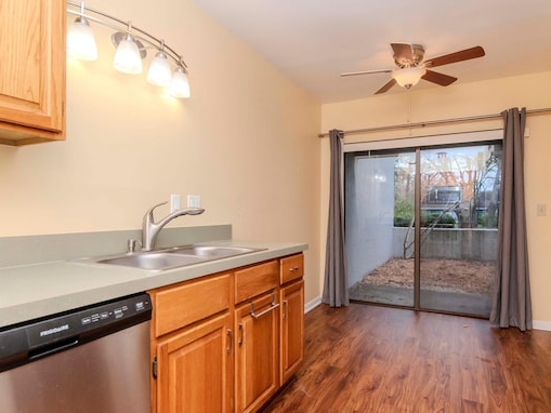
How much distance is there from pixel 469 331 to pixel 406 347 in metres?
0.84

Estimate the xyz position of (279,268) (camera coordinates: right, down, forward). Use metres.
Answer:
(0.03, 0.37, 2.00)

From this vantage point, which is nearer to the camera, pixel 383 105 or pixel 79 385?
pixel 79 385

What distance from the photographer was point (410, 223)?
3.96 meters

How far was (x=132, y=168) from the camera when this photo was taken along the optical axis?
1830 mm

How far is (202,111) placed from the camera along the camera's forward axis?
2333 millimetres

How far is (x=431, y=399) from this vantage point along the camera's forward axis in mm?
2038

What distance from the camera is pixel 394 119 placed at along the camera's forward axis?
3.98m

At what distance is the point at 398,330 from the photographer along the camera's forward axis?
10.6 ft

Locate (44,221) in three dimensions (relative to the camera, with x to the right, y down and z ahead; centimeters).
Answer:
(-98, 6, 143)

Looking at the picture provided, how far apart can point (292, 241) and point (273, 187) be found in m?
0.69

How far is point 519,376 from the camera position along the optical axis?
232 centimetres

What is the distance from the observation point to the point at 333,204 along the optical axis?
4089 millimetres

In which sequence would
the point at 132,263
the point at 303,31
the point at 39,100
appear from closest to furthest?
the point at 39,100 → the point at 132,263 → the point at 303,31

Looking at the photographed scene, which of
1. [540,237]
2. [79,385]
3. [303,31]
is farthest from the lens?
[540,237]

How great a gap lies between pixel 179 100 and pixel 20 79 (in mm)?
1111

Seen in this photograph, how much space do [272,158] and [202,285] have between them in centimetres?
200

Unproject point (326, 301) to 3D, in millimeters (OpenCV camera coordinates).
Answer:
(625, 1167, 4143)

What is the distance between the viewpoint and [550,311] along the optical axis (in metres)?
3.32

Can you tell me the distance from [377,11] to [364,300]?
316 cm

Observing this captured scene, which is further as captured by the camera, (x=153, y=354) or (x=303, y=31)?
(x=303, y=31)

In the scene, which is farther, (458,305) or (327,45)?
(458,305)

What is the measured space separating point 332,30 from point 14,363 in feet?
8.84
